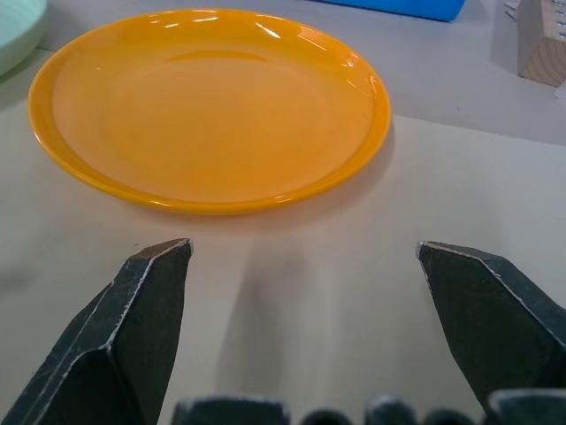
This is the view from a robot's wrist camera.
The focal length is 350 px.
Find the depth of the orange-yellow plate near (212, 105).
Answer: About 21.2 cm from the camera.
Taking 10 cm as the threshold, is point (549, 14) beyond it from the camera? Yes or no?
Answer: Yes
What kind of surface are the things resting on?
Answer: They are on a smooth, pale, slightly shiny flat surface.
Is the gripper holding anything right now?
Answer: No, its jaws are open with nothing between them.
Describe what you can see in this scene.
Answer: A shiny orange-yellow plate sits on a pale surface in front of two open dark gripper jaws. Part of a pale green rounded item shows at the upper left, and part of a blue object is at the top edge. A wooden item is partly visible at the upper right.
Guess how far point (268, 290) is from the lens.
Answer: It's about 13.7 cm away.
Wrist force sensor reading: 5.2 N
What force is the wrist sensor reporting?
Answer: 5.2 N
